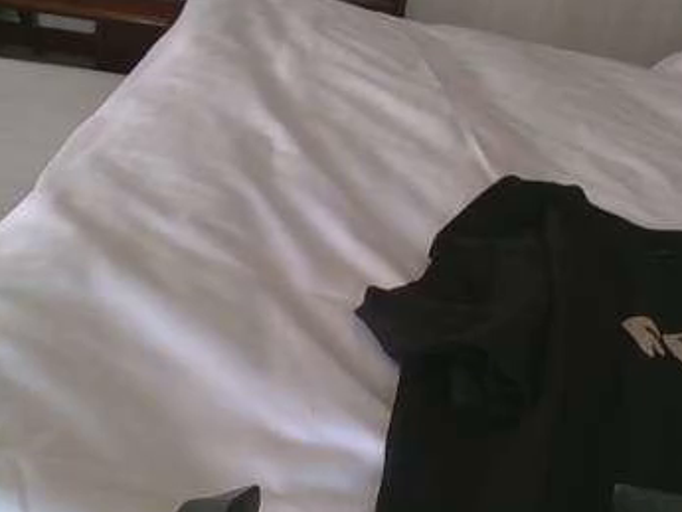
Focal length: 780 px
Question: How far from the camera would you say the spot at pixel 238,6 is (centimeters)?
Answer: 142.1 centimeters

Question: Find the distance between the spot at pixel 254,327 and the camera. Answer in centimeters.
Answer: 43.5 centimeters

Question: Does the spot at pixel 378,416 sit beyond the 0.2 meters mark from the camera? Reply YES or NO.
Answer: YES

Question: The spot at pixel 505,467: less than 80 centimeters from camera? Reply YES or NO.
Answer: YES

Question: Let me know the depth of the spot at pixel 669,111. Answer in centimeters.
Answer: 119.2 centimeters

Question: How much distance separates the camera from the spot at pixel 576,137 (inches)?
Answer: 37.5 inches

